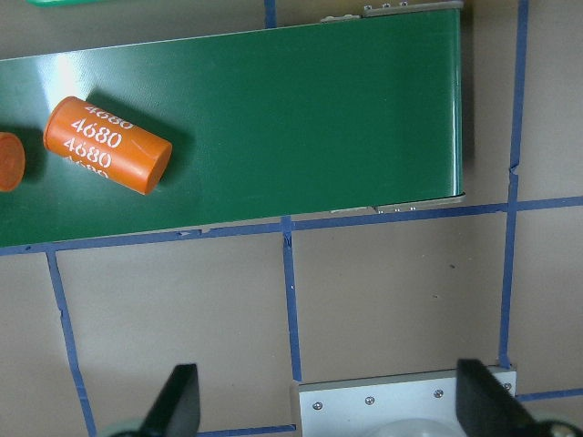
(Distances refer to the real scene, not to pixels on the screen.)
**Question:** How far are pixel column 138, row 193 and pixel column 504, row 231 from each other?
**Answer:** 0.368 m

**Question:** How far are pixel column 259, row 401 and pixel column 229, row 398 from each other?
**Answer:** 0.035 m

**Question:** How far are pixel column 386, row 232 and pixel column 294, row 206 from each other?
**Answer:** 0.131 m

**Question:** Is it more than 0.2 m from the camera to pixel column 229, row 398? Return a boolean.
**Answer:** true

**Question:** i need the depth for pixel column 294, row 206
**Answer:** 0.359 m

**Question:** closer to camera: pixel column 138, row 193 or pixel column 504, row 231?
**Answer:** pixel column 138, row 193

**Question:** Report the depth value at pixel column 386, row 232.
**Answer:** 0.444 m

